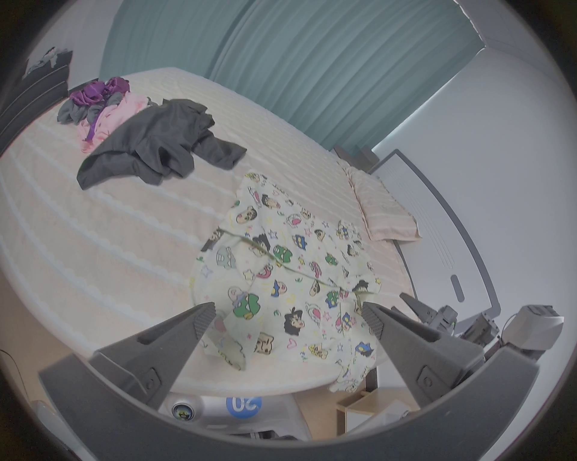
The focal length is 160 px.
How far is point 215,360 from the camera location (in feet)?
0.60

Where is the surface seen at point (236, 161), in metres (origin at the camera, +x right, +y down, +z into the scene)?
(-0.164, -0.217, 0.453)

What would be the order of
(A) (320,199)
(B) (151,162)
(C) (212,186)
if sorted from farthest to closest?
1. (A) (320,199)
2. (C) (212,186)
3. (B) (151,162)

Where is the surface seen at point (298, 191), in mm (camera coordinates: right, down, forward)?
(38, -146, 570)

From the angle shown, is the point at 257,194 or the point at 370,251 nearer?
the point at 257,194

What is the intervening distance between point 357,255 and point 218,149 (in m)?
0.59

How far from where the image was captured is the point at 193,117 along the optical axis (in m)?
0.34

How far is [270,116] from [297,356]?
1.26 meters

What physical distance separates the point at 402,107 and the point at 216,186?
190.3 centimetres

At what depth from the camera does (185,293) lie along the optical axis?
0.695ft

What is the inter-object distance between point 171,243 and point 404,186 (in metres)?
1.45

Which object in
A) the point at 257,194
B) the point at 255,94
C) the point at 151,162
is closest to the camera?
the point at 151,162

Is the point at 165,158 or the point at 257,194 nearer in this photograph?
the point at 165,158

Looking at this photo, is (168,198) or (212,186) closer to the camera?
(168,198)

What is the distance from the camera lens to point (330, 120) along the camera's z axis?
1.32m

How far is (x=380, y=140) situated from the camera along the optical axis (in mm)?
1439

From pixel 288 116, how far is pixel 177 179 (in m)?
1.42

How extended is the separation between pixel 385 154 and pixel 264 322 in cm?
176.6

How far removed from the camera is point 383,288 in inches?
22.65

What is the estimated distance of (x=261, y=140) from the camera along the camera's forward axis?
63.2 centimetres

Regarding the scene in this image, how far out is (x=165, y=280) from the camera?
20.3 cm

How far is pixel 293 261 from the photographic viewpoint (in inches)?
14.36

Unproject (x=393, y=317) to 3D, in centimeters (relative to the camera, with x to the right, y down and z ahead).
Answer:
(5.4, 4.5, 6.4)
